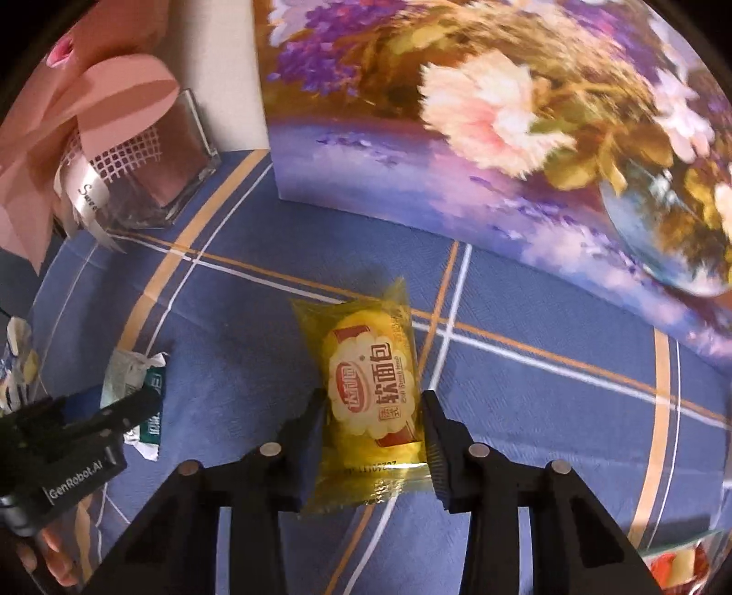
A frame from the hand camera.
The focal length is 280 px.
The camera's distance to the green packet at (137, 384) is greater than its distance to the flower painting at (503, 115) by 0.023 m.
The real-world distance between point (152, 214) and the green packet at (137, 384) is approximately 0.194 m.
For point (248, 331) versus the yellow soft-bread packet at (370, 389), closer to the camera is the yellow soft-bread packet at (370, 389).
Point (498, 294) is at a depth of 0.172 m.
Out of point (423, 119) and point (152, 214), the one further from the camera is point (152, 214).
